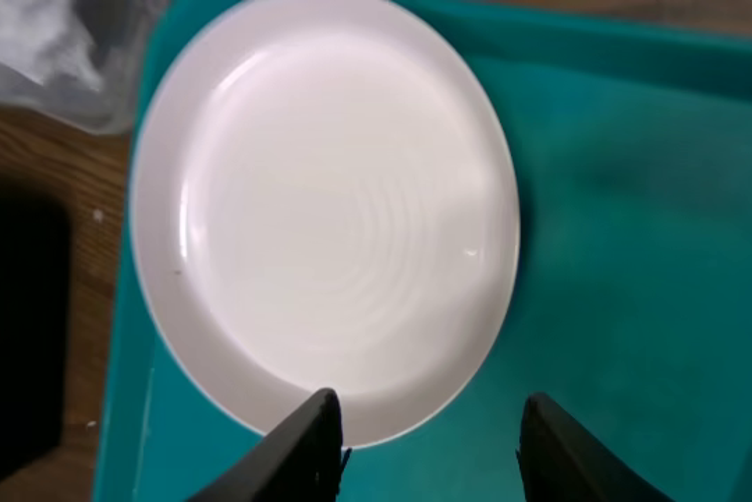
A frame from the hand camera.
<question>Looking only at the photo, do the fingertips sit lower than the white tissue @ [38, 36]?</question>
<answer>Yes</answer>
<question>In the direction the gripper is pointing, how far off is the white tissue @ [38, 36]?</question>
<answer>About 16.6 centimetres</answer>
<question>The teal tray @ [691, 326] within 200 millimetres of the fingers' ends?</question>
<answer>Yes</answer>
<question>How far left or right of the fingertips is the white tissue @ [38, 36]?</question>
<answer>19.0 centimetres to the left</answer>
